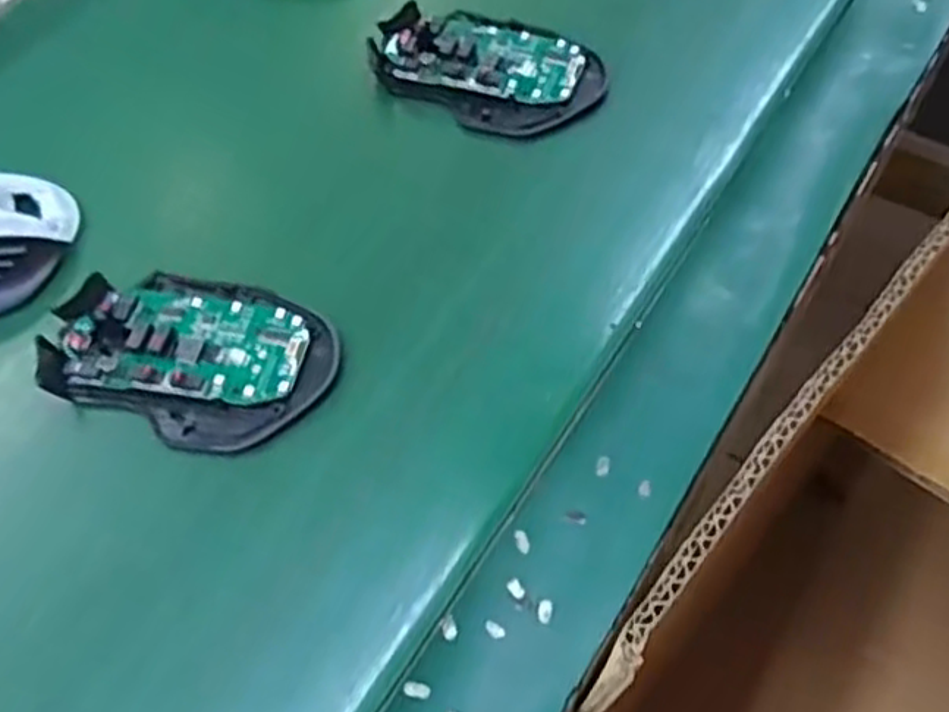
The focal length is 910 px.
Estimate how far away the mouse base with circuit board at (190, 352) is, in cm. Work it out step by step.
Edges: (35, 336), (330, 390)
True size ≈ 12.1 cm
Size in the image = √((330 - 35)² + (390 - 336)²) = 300 px
Depth = focal length × true size / size in the image = 910 × 12.1 / 300 = 36.7 cm
